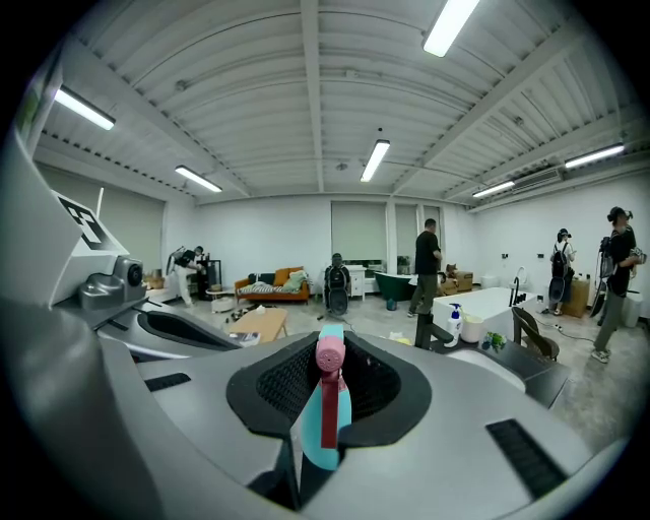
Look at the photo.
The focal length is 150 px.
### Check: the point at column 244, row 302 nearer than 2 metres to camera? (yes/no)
no

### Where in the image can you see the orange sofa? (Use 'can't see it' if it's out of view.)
column 280, row 280

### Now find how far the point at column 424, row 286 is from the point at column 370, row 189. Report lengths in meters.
2.76 metres

